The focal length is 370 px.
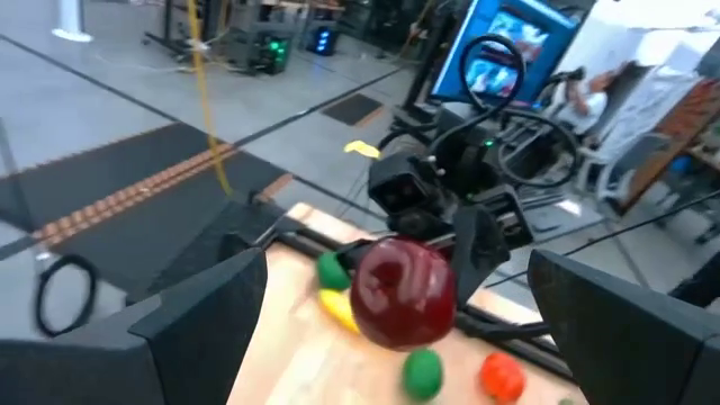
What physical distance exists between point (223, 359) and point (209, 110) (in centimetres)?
345.6

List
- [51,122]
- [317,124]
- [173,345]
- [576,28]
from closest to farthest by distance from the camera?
[173,345] → [576,28] → [51,122] → [317,124]

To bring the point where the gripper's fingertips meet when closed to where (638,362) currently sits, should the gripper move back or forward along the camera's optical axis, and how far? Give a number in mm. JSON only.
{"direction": "back", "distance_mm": 41}

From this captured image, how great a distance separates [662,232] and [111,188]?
5723 millimetres

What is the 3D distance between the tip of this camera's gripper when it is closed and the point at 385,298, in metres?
0.131

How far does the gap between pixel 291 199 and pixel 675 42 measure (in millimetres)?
4524

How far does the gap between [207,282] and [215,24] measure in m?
4.838

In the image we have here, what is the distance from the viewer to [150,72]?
3.398 metres

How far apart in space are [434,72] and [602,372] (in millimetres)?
1303

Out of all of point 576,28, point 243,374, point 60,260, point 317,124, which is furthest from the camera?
point 317,124

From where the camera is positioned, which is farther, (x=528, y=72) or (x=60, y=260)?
(x=528, y=72)

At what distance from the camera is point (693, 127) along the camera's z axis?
3.729m

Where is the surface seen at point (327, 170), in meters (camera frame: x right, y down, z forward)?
(-0.287, -0.291, 2.988)

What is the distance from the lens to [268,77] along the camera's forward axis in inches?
173.33

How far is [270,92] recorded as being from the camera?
4.000 meters

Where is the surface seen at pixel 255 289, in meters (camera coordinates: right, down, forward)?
(-0.029, 0.023, 0.099)

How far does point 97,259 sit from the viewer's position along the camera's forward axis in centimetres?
155.2

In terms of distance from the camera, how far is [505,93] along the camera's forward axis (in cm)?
150.4

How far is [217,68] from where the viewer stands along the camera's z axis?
4129 mm

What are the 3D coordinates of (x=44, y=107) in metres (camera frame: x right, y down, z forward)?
(-2.093, -0.648, 2.369)

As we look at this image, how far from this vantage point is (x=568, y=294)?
0.289ft

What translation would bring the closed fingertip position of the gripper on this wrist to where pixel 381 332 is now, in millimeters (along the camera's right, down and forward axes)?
(2, 63, 128)

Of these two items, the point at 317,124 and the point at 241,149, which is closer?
the point at 241,149

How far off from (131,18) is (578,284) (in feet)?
19.118

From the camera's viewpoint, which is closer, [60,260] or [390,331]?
[390,331]

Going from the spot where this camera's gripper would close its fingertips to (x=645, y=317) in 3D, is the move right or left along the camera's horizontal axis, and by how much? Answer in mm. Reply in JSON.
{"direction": "right", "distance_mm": 42}

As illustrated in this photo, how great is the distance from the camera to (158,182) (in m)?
2.118
